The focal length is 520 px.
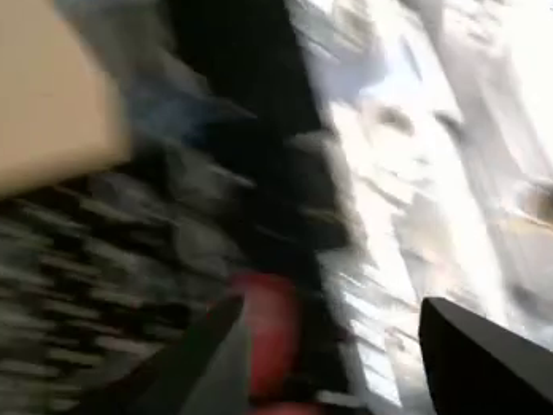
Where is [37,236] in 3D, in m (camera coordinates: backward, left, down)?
(-0.302, 0.139, 0.017)

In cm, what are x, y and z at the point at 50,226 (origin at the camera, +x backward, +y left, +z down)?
(-30.4, 13.3, 1.1)

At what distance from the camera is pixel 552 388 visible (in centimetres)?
6.4

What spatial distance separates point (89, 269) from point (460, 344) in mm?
247

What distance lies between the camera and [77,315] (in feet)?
0.913

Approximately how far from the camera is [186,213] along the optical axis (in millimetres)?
308

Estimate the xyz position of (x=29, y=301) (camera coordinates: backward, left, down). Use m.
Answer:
(-0.285, 0.137, 0.052)

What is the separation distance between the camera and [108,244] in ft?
0.973

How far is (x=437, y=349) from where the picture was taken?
93 mm

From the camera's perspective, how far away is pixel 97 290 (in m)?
0.284

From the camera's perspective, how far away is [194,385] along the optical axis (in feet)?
0.213

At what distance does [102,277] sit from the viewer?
0.287m

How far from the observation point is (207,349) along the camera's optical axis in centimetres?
7.7
